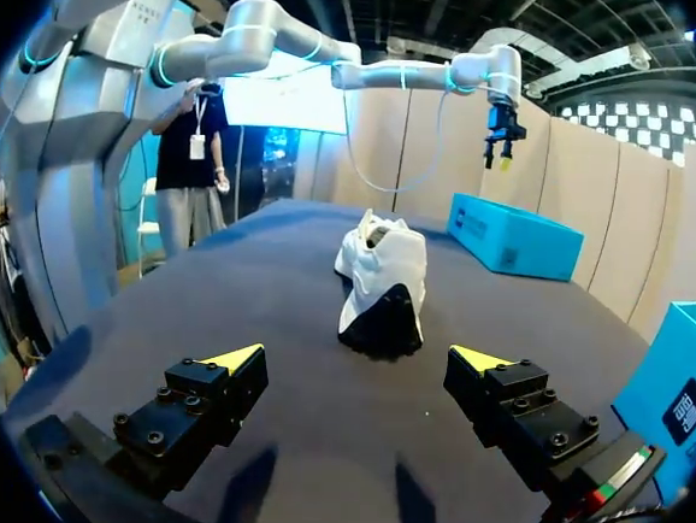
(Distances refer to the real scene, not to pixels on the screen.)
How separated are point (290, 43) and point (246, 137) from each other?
4.883 feet

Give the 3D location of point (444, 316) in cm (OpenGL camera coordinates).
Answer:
(13.3, -7.6, -32.5)

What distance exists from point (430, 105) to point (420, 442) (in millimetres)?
2137

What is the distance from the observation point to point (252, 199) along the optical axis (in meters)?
2.209

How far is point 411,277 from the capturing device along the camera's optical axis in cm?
22.4

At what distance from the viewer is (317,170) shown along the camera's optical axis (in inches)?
80.87

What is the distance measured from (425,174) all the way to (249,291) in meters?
1.844

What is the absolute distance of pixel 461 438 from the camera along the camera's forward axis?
0.493 ft

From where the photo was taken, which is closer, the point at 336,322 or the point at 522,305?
the point at 336,322

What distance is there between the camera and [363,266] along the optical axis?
249mm

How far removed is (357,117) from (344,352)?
2.050 m

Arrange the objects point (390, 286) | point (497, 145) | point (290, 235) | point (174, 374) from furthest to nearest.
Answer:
point (497, 145) > point (290, 235) > point (390, 286) > point (174, 374)

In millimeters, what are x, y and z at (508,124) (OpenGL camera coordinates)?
(413, 355, -489)

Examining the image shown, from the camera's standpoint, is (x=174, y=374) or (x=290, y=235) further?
(x=290, y=235)

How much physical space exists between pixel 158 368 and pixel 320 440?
0.161 metres

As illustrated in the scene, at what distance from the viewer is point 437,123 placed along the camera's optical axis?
1.682 metres

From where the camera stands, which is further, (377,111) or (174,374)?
(377,111)

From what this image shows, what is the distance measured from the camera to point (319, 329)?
27.5 cm

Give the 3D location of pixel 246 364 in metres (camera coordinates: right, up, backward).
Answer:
(-0.044, -0.044, -0.096)

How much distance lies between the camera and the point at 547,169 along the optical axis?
5.617 ft

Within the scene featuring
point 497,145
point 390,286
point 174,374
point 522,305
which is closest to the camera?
point 174,374

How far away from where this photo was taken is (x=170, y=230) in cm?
108.5

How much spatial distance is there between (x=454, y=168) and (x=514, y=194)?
615 millimetres
